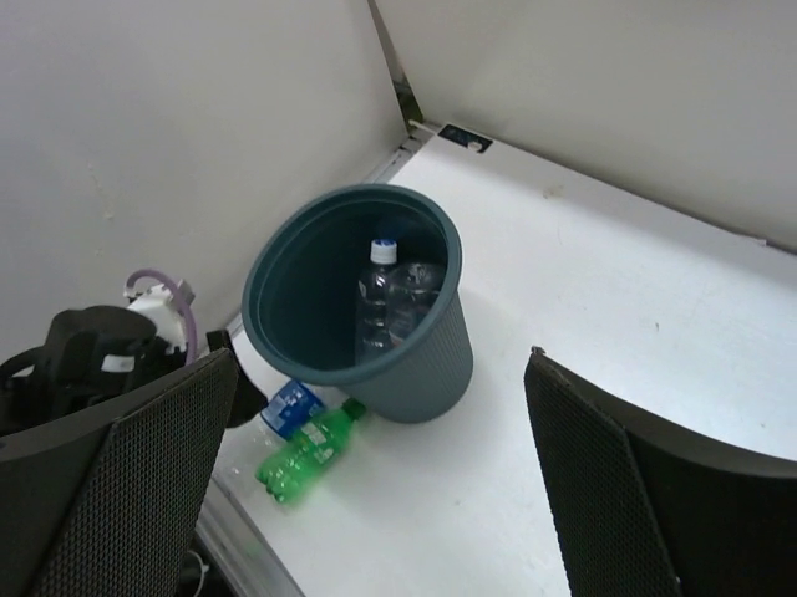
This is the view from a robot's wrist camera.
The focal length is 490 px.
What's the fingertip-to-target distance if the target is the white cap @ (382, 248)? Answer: 426 millimeters
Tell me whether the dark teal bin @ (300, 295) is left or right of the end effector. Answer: left
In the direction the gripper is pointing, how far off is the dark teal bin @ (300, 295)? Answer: 292 millimeters
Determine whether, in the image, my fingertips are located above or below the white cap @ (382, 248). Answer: below
